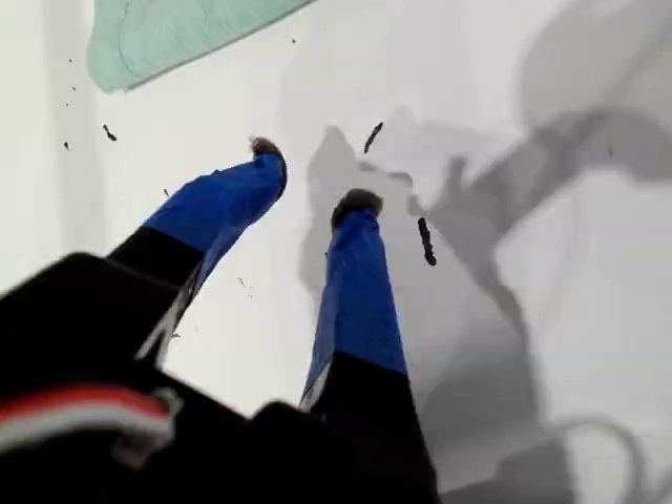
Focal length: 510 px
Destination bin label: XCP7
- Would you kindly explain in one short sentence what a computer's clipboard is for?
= It temporarily holds copied or cut data so that it can be pasted elsewhere.
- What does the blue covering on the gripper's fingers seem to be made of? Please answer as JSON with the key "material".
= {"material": "tape"}
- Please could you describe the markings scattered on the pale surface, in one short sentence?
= There are a few short, dark streaks and some small dark specks.
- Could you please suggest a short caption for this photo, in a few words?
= Robot gripper above a marked white surface
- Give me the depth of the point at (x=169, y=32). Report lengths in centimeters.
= 21.3
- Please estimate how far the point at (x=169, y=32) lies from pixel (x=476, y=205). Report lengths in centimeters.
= 14.3
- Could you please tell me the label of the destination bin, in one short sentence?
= The destination bin's label is XCP7.
